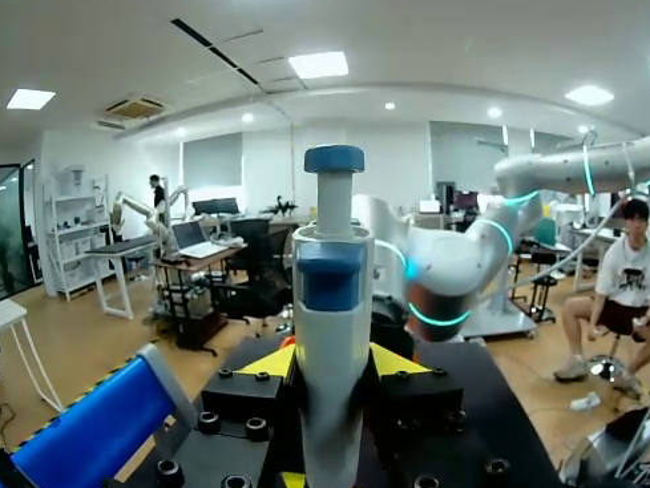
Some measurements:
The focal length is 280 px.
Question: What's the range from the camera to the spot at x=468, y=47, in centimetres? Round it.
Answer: 201 centimetres

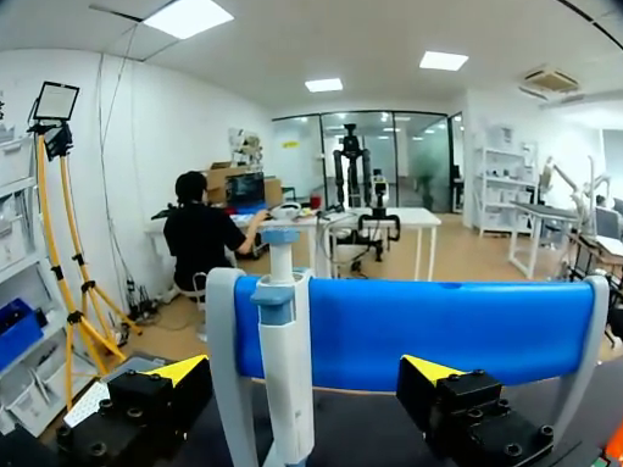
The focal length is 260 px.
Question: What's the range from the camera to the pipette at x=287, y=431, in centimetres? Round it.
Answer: 12 centimetres

